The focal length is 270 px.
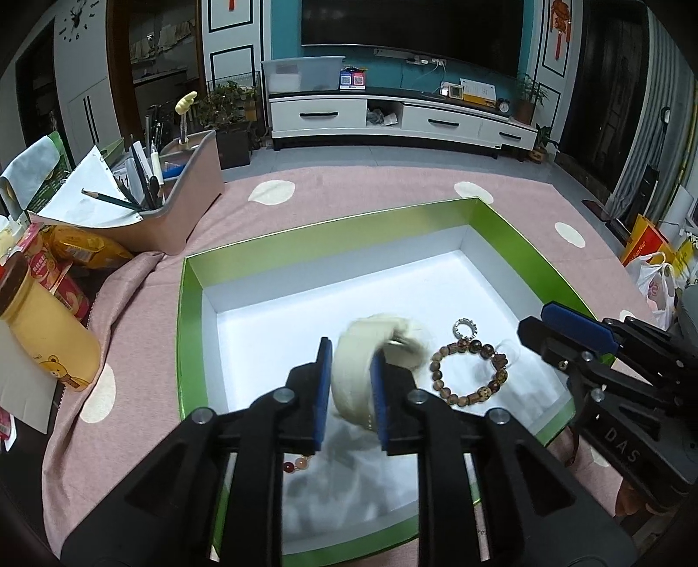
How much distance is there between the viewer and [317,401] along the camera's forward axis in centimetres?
7.7

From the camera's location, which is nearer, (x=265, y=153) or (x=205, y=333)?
(x=205, y=333)

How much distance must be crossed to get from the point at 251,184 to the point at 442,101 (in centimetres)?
163.3

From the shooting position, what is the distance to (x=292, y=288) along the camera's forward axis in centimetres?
23.5

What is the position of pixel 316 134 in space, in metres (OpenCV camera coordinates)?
(-0.203, -0.899, 1.526)

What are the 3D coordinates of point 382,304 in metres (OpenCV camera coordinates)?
(0.030, 0.025, 0.238)

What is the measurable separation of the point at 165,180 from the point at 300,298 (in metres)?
0.232

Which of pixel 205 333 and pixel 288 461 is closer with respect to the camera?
pixel 288 461

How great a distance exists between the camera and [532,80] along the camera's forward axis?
4.539 feet

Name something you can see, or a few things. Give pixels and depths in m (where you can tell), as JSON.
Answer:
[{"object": "green box", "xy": [192, 305], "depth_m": 0.164}, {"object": "cream watch", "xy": [380, 345], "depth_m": 0.113}, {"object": "pen holder", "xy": [175, 210], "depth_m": 0.259}, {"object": "yellow bottle", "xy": [44, 336]}, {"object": "pink bead bracelet", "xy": [297, 465]}]

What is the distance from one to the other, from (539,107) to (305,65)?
2.027 m

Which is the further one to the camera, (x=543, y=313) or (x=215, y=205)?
(x=215, y=205)

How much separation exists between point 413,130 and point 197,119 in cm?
145.0

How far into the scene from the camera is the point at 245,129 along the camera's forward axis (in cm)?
132.1

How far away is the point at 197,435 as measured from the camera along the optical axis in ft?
0.181

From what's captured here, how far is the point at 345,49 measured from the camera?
1340mm

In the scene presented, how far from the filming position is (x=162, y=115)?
26.1 centimetres

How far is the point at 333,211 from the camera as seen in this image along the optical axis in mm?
339
